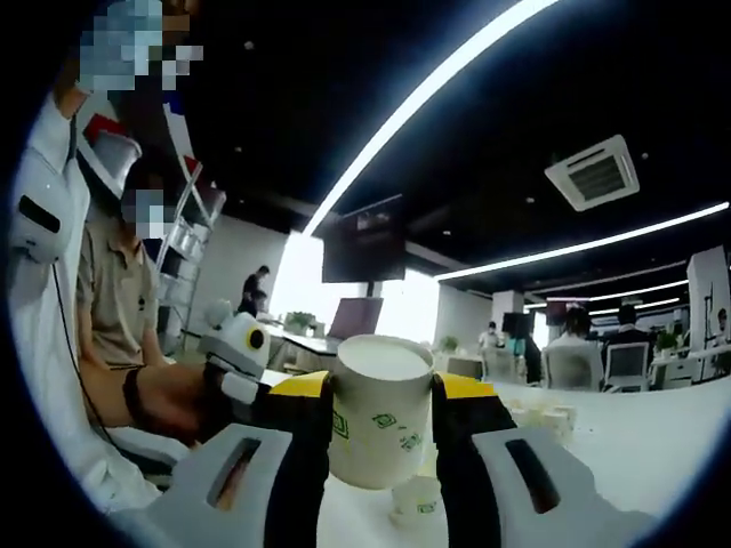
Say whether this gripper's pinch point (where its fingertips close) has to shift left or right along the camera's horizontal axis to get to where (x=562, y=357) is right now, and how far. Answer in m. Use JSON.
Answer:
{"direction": "right", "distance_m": 1.143}

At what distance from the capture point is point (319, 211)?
12.555 ft

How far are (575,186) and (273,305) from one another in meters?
5.15

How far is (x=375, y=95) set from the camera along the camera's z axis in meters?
1.89

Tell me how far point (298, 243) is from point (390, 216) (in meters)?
4.35

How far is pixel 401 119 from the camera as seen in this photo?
1801 millimetres

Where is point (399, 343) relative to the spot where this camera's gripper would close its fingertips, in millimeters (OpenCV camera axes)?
(-1, -14, -3)

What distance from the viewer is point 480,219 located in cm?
371.2

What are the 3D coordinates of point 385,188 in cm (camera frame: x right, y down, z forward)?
(9.3, -115.0, 352.0)

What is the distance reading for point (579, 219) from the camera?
2.78 metres

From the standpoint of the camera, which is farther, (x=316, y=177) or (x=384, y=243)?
(x=316, y=177)

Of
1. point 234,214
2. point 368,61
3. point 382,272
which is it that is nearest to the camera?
point 382,272

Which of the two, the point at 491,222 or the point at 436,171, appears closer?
the point at 436,171

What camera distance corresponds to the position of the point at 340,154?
281.7cm

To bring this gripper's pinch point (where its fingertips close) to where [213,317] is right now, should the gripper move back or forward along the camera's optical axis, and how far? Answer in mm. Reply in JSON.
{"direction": "forward", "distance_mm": 95}

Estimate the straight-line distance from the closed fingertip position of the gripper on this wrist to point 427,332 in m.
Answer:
5.86

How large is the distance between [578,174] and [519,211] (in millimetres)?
1560

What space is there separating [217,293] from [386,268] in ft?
13.85

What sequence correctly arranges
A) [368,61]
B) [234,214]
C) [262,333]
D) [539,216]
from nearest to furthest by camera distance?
[262,333] → [368,61] → [539,216] → [234,214]

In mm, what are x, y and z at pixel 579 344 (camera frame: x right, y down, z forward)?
(1206, 476, 1028)

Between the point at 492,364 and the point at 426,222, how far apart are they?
2785mm

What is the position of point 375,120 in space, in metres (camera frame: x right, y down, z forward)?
(-0.042, -1.511, 2.203)

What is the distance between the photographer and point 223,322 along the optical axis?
22.4 cm

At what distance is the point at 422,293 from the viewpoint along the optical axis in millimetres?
5921

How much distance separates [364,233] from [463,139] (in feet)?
6.31

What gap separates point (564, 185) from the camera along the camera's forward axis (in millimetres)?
1852

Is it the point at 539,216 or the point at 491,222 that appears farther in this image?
the point at 491,222
